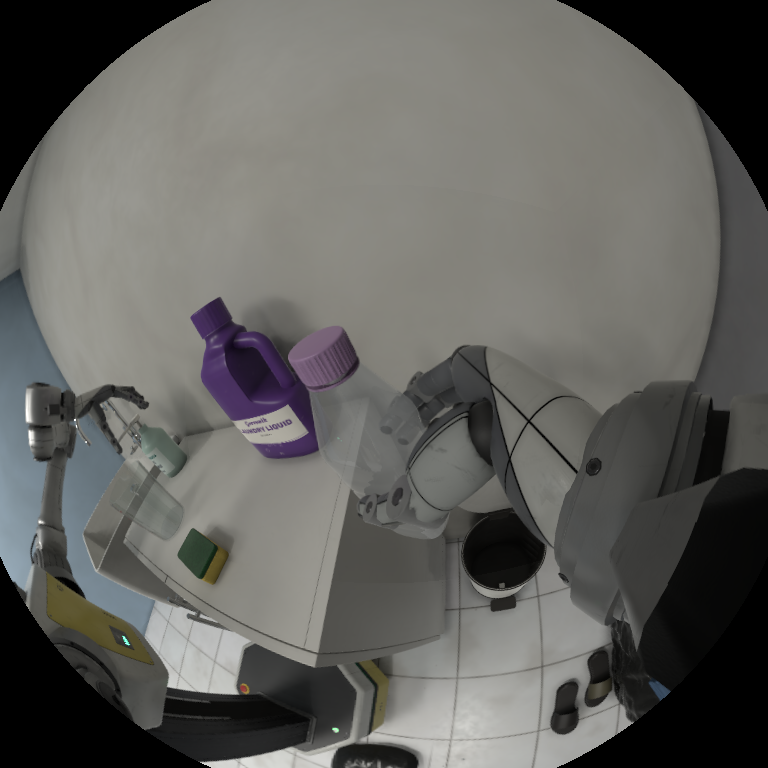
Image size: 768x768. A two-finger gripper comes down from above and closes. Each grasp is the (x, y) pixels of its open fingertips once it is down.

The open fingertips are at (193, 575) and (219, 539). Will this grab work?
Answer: Yes

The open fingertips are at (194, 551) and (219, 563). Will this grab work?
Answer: No

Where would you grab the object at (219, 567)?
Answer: [[202, 584], [218, 538]]

